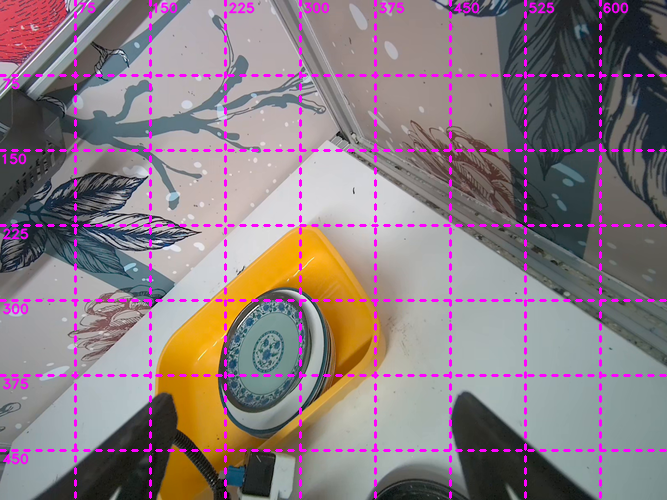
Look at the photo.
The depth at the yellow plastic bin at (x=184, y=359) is 484 millimeters.
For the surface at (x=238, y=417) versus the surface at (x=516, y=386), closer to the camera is the surface at (x=516, y=386).
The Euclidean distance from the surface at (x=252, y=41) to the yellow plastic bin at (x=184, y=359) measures 566 millimeters.
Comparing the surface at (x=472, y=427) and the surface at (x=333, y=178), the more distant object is the surface at (x=333, y=178).
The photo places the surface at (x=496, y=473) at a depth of 77 millimeters.
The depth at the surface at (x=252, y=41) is 519 millimeters.
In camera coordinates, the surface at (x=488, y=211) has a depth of 451 millimeters.
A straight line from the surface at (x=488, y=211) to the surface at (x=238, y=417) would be 453 millimeters long.
